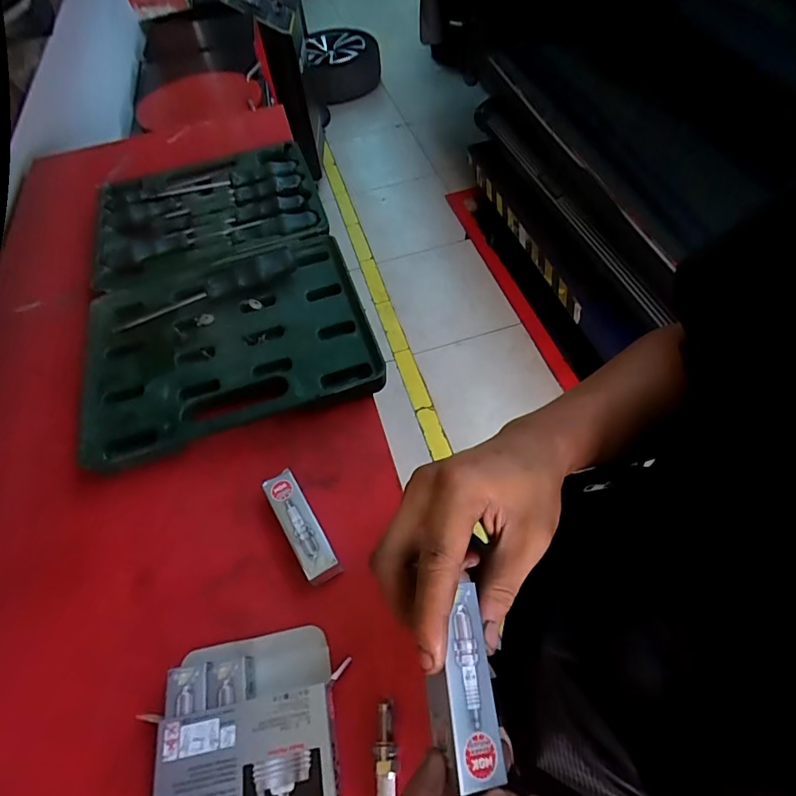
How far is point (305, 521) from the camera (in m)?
0.342
